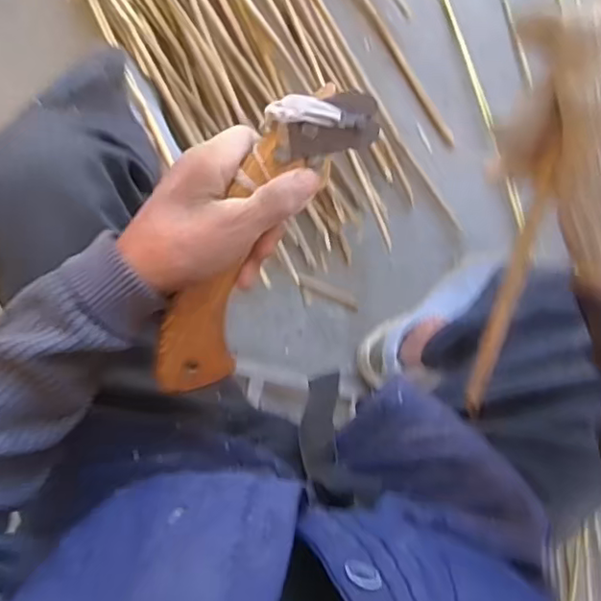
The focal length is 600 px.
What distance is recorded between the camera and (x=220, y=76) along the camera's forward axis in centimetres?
88.3

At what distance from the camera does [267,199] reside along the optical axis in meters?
0.351

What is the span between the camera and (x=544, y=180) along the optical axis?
31.2 cm

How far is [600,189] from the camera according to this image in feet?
0.951

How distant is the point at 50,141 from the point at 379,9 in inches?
25.10

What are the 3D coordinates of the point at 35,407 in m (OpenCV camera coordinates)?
(-0.156, 0.063, 0.354)

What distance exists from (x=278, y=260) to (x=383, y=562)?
64.7cm

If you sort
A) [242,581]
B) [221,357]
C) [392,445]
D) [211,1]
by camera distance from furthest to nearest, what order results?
[211,1], [392,445], [221,357], [242,581]

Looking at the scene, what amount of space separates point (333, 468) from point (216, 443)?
97 mm

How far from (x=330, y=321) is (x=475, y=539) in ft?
1.729

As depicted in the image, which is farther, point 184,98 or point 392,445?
point 184,98

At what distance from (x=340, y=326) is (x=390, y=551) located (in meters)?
0.647

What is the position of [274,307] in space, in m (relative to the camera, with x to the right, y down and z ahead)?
(-0.040, 0.011, 0.913)

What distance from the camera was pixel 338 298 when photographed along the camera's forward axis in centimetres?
92.2

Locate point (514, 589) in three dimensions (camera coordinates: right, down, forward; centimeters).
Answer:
(10.2, 13.9, 28.8)

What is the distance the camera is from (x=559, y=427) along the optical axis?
1.610 ft

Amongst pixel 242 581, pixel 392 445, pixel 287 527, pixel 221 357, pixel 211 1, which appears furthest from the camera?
pixel 211 1

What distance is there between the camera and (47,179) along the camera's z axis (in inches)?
16.33

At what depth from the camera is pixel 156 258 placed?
337mm

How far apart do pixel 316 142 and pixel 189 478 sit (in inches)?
8.17

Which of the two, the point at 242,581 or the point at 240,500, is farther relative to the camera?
the point at 240,500

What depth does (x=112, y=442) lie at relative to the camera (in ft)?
1.458
